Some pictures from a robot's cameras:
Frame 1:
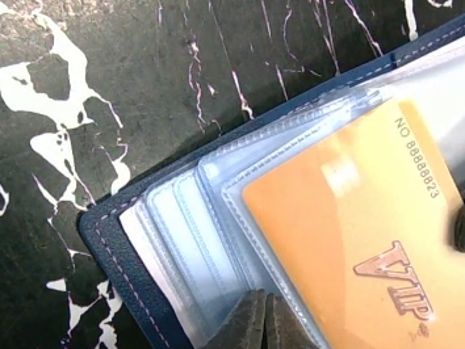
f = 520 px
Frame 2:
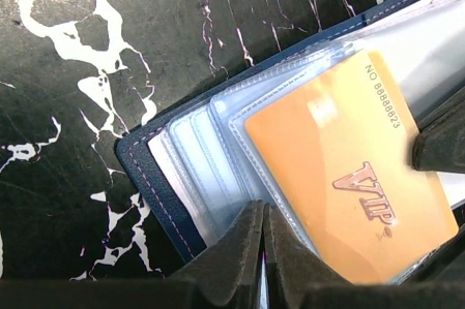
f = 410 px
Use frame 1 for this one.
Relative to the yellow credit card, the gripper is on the left.
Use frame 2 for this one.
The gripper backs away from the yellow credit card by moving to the left.
